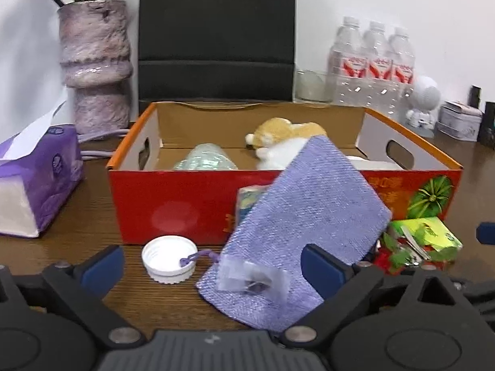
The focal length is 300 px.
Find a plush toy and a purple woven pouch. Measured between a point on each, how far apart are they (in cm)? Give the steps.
Plush toy: at (272, 131), depth ~ 37.6 cm
Purple woven pouch: at (322, 202), depth ~ 20.7 cm
Gap in the image plane ~ 7.4 cm
Depth gap = 37.6 - 20.7 = 16.9 cm
Distance = sqrt(gap in the image plane**2 + depth gap**2) = sqrt(7.4**2 + 16.9**2) = 18.4 cm
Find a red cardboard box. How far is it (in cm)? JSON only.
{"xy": [158, 200], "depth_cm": 22.4}
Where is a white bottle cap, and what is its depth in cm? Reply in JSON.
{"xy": [163, 253], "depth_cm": 21.8}
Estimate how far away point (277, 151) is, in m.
0.317
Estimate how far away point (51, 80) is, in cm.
57.3
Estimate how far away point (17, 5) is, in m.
0.491
